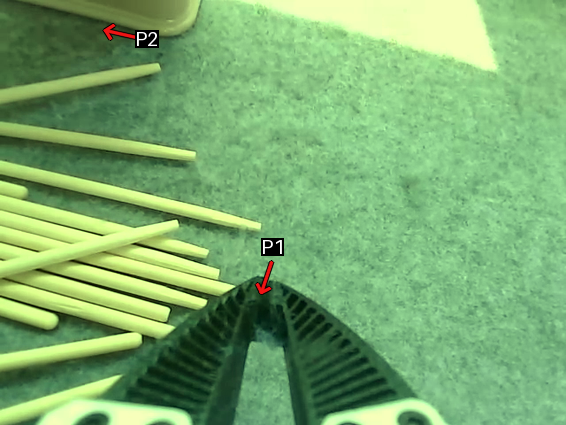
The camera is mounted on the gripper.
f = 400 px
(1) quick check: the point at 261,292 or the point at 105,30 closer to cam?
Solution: the point at 261,292
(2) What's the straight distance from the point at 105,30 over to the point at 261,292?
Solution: 0.161 m
